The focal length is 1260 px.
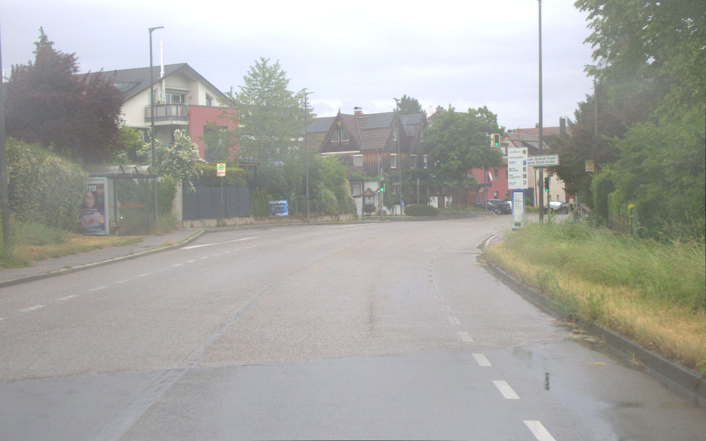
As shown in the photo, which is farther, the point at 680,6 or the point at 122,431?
the point at 680,6

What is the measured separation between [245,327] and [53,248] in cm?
1632

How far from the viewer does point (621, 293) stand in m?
16.8

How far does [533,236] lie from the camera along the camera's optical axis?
31.3 m

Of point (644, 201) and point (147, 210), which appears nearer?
point (644, 201)

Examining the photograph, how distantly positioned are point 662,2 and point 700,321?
1348 cm

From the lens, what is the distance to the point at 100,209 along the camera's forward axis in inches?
1755

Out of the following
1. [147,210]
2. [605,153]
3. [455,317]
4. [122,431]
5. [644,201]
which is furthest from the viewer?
[605,153]

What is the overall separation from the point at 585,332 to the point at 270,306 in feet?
16.6

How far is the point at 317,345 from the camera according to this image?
44.3 feet

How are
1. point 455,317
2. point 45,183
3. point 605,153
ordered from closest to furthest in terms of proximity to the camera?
1. point 455,317
2. point 45,183
3. point 605,153

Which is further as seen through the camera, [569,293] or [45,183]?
[45,183]

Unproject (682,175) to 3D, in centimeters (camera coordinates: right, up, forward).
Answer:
(919, 113, 3485)

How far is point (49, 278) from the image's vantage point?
74.3ft

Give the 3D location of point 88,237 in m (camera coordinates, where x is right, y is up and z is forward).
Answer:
(-7.90, -0.66, 37.96)

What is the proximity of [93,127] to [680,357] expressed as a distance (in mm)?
36804

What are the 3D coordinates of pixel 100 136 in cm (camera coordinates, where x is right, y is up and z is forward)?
(-914, 290, 4608)

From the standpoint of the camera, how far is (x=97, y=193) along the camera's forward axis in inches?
1742

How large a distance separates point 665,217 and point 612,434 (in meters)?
26.9

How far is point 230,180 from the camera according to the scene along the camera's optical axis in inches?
2621

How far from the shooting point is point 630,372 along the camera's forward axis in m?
11.4

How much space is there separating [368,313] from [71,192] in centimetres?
2577

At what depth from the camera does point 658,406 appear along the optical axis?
9.74 m
